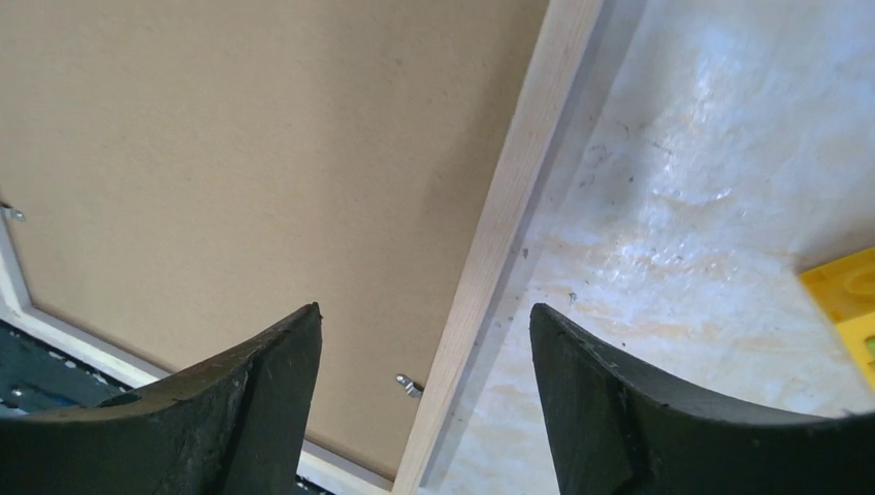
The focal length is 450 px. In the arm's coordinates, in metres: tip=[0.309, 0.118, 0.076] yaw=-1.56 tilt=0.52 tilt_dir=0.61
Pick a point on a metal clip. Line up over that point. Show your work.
Metal clip: at (414, 391)
Where the gripper would land: (466, 247)
Gap right in the image: about -0.028 m
Gap up in the image: about -0.093 m
Image right, in the arm's axes = (cos(yaw), sin(yaw)) = (cos(-1.56), sin(-1.56)) = (0.011, -1.000)
Image up, in the arm's axes = (-sin(yaw), cos(yaw)) = (1.000, 0.011)
Move = gap right * image right + gap up * image up = -0.028 * (0.011, -1.000) + (-0.093) * (1.000, 0.011) = (-0.093, 0.027) m
New position = tip + move = (0.309, 0.118) + (-0.093, 0.027) = (0.216, 0.145) m
Length of the move = sqrt((-0.093)^2 + 0.027^2) = 0.097 m
Lined up already (within 0.02 m)? 0.097 >= 0.02, so no
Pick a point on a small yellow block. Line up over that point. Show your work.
Small yellow block: at (840, 283)
Where the gripper would land: (466, 247)
Gap right in the image: about 0.133 m
Gap up in the image: about 0.009 m (measured parallel to the ground, though from here the point appears below the landing spot)
Image right, in the arm's axes = (cos(yaw), sin(yaw)) = (cos(-1.56), sin(-1.56)) = (0.011, -1.000)
Image up, in the arm's axes = (-sin(yaw), cos(yaw)) = (1.000, 0.011)
Move = gap right * image right + gap up * image up = 0.133 * (0.011, -1.000) + 0.009 * (1.000, 0.011) = (0.010, -0.133) m
New position = tip + move = (0.309, 0.118) + (0.010, -0.133) = (0.319, -0.015) m
Length of the move = sqrt(0.010^2 + (-0.133)^2) = 0.133 m
Lined up already (within 0.02 m)? 0.133 >= 0.02, so no
